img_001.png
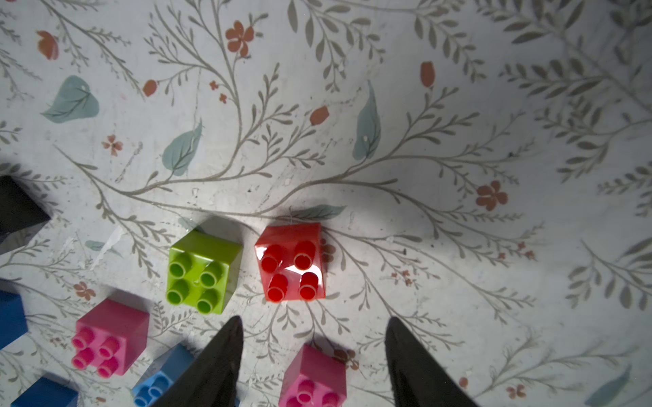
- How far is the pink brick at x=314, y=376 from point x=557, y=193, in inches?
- approximately 6.2 in
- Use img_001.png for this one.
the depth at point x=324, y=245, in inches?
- approximately 5.1 in
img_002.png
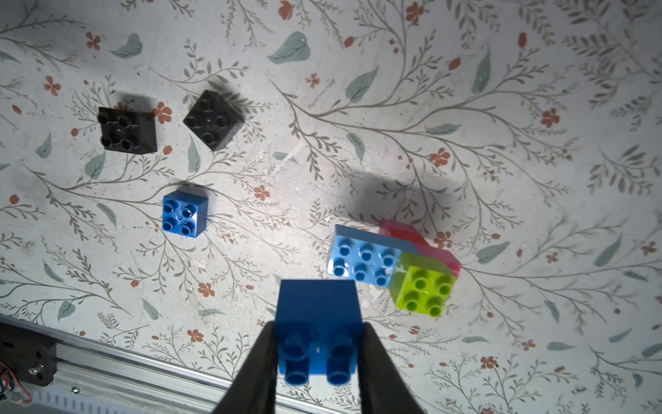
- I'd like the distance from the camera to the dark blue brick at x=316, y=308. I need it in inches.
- approximately 3.4 in
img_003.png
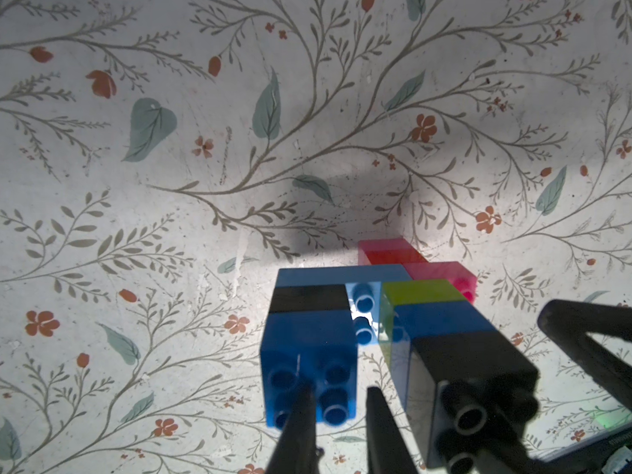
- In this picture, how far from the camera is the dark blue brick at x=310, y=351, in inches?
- approximately 3.5 in
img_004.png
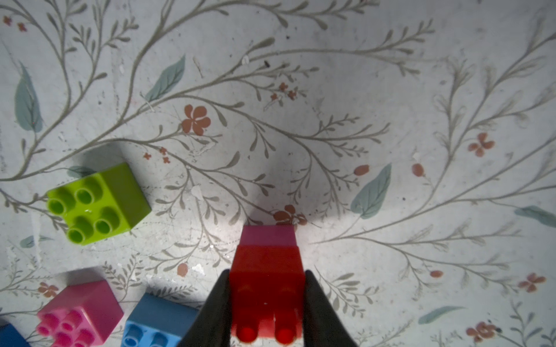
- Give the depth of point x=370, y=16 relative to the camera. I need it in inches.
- approximately 3.5 in
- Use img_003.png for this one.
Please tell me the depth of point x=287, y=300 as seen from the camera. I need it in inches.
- approximately 4.5 in
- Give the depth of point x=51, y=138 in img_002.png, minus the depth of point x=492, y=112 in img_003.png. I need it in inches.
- 1.6 in
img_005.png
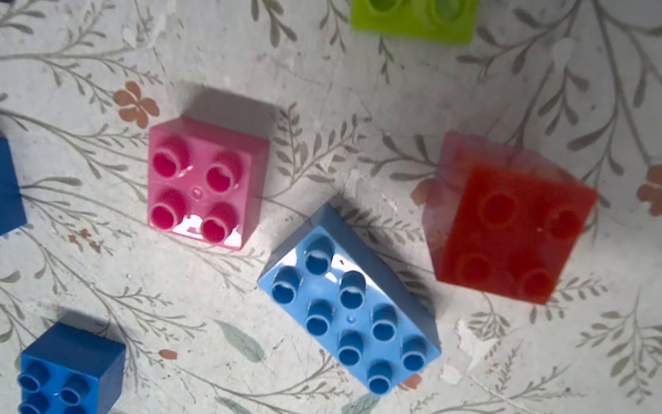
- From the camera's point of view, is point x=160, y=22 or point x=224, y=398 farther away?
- point x=224, y=398
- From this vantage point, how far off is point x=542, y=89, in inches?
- approximately 4.6 in
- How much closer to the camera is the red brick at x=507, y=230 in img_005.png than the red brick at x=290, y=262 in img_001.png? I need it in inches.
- 0.8 in
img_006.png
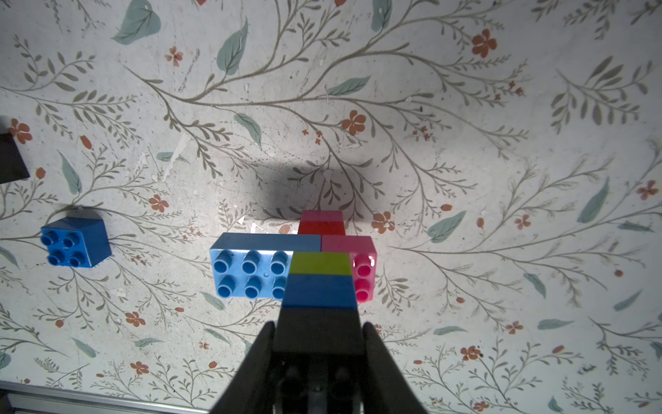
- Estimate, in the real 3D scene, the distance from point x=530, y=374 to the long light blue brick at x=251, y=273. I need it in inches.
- approximately 12.0 in
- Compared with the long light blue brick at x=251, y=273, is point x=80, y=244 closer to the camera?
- no
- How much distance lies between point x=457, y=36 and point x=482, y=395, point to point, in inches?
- approximately 12.7 in
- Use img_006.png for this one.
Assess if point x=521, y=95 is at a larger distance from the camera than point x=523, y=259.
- no
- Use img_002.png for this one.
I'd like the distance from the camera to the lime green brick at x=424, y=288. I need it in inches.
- approximately 5.9 in
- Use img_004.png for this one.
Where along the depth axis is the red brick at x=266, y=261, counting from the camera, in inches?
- approximately 3.4 in
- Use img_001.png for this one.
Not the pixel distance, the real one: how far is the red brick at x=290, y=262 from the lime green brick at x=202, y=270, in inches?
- approximately 1.9 in
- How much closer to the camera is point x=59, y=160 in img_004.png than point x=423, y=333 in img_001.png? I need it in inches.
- 1.1 in
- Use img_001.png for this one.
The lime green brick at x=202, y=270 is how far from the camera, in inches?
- approximately 4.6 in
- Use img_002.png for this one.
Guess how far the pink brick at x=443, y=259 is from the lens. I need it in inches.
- approximately 6.7 in
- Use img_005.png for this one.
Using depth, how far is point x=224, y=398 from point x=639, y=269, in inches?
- approximately 7.1 in
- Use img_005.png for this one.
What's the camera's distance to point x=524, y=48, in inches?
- approximately 4.5 in
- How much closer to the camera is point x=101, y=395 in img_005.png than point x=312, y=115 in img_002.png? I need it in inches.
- 1.3 in
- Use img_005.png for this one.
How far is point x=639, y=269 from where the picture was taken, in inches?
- approximately 5.2 in
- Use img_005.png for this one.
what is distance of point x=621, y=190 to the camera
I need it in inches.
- approximately 4.9 in
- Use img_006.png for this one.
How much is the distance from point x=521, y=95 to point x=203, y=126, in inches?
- approximately 8.7 in
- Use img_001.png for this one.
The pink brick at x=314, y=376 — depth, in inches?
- approximately 5.3 in
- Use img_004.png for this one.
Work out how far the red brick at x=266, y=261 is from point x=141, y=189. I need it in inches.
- approximately 3.4 in
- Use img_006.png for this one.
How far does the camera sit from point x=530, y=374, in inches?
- approximately 9.4 in
